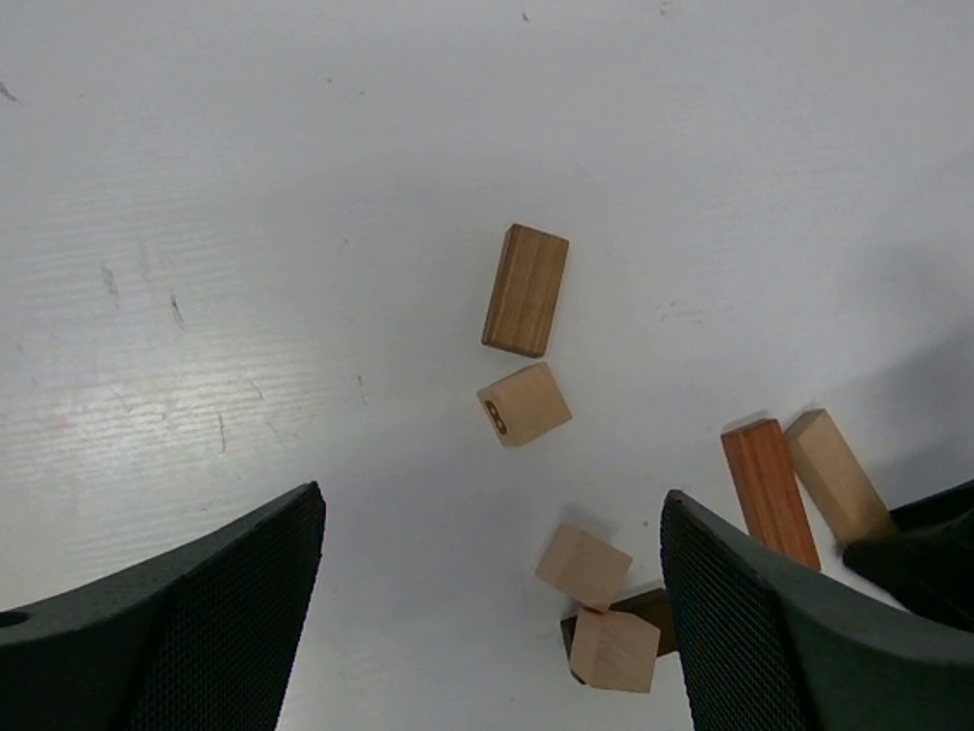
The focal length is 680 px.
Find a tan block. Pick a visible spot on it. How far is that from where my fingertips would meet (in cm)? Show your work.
Where the fingertips would meet: at (487, 498), depth ≈ 14.9 cm
Tan block: at (523, 404), depth ≈ 30.7 cm
Forward = object depth − fingertip depth = 30.7 − 14.9 = 15.8 cm
Right of the fingertips ≈ 1.0 cm
Down from the fingertips ≈ -2.4 cm
Straight-line distance = √(forward² + right² + down²) = √(15.8² + 1.0² + (-2.4)²) = 16.0 cm
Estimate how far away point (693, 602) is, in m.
0.120
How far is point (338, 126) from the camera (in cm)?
31.6
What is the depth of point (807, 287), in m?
0.388
